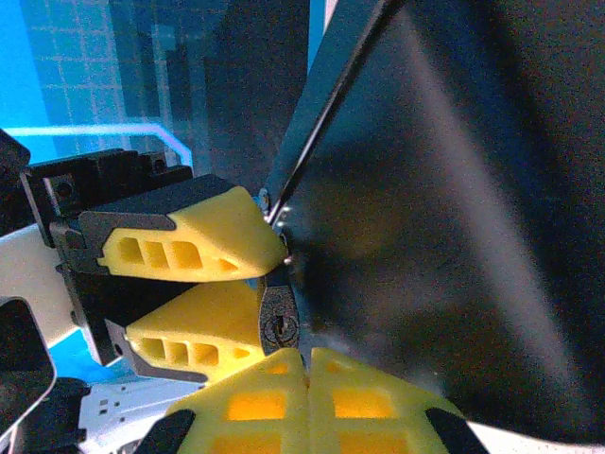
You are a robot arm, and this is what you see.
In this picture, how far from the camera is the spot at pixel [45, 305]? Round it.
The spot at pixel [45, 305] lies at roughly 16 cm from the camera.
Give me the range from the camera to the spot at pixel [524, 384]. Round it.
The distance from the camera to the spot at pixel [524, 384] is 6 cm.
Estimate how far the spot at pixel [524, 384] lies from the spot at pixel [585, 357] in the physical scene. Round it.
Straight-line distance, the spot at pixel [585, 357] to the spot at pixel [524, 384]: 1 cm.
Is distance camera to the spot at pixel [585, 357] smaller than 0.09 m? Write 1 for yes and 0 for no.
1
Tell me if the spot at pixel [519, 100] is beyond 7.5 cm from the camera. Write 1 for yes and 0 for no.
0
